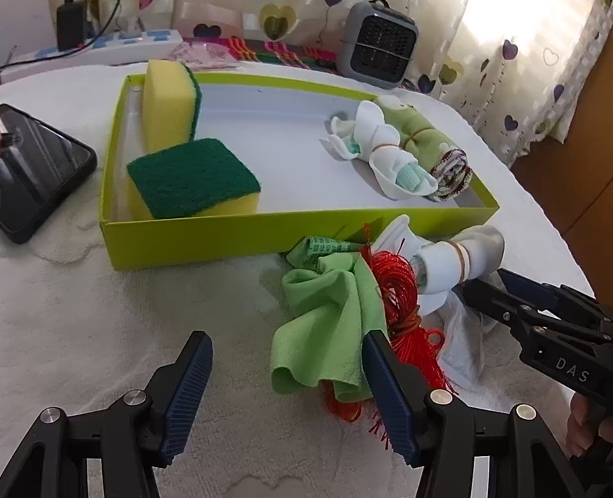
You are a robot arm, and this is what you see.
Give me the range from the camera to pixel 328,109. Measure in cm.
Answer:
26.0 centimeters, roughly.
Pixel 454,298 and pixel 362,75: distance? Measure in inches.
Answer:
approx 14.8 inches
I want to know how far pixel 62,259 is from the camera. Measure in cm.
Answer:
The depth is 12.0 centimeters.
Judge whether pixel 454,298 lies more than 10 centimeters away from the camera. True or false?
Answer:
true
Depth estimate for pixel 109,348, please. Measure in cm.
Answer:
Estimated at 10.7 centimeters.
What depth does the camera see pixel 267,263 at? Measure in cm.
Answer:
It's 16.0 centimeters away.
